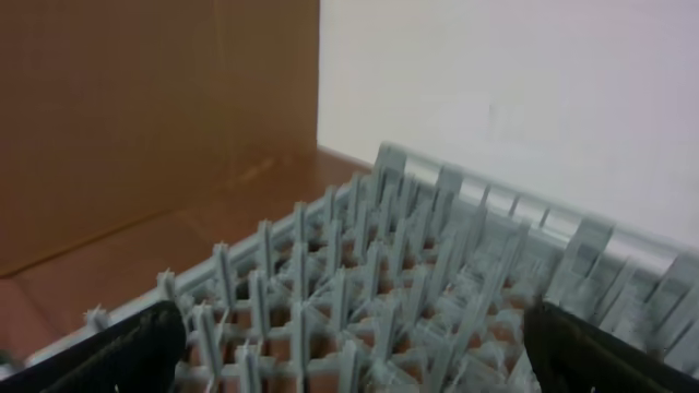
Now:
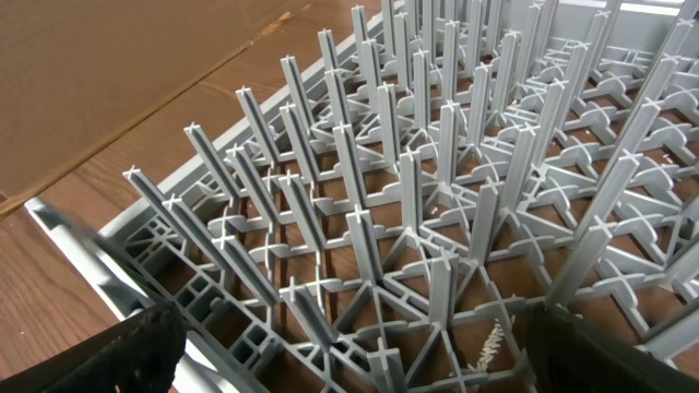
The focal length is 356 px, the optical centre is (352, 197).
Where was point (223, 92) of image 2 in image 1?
[189, 224]
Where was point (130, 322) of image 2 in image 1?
on the gripper
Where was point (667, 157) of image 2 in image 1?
hidden
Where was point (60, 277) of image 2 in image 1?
out of view
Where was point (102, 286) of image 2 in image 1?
out of view
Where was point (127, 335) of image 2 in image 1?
on the gripper
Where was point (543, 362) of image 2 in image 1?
on the gripper
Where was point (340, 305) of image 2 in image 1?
out of view
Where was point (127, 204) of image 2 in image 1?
[63, 326]
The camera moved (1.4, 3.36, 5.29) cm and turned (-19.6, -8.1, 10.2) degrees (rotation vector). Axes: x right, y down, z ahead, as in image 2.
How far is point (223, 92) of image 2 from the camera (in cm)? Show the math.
Match in image 1: (189, 224)
Lens distortion: small
With the camera's turn undone = (189, 224) rotated by (19.6, 8.1, -10.2) degrees = (240, 126)
Shift in y = 126 - 92 = 34 px
Pixels from centre = 126 - 197 = -71 px
Depth = (focal length * move down - pixels from centre * move ahead) / shift = (356 * 3.36 - (-71) * 5.29) / 34 = (1196.16 - (-375.59)) / 34 = 1571.75 / 34 = 46.2 cm
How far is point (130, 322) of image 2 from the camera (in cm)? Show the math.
Match in image 1: it moves with the camera, so can't triangulate
Depth: about 7.8 cm
